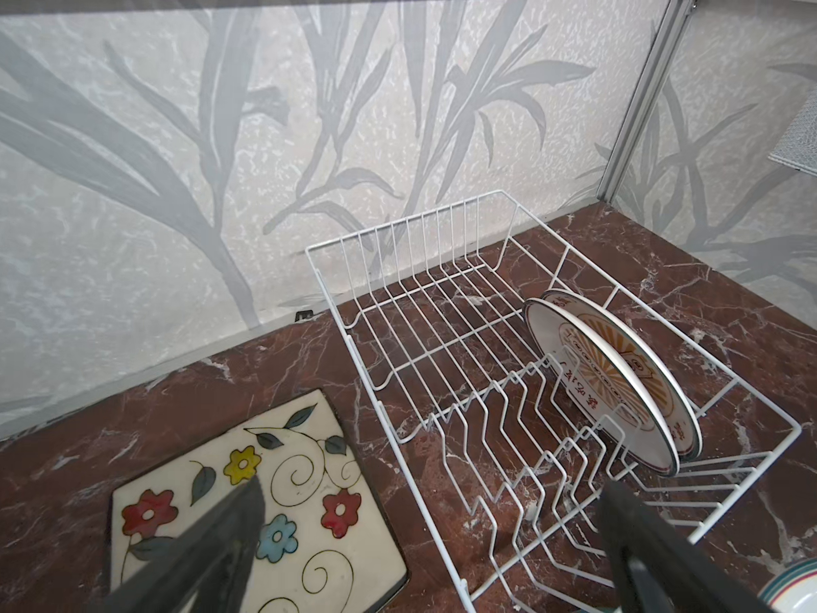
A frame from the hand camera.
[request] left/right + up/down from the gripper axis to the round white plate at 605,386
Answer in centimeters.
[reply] 17.0 cm to the right; 12.2 cm down
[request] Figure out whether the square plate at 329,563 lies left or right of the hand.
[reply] left
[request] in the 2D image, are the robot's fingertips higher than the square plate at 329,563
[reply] yes
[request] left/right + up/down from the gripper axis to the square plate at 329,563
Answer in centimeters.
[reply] 8.4 cm to the left; 23.4 cm down
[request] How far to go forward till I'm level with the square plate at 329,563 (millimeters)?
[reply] 113 mm
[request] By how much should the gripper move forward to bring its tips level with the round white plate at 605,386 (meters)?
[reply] 0.195 m
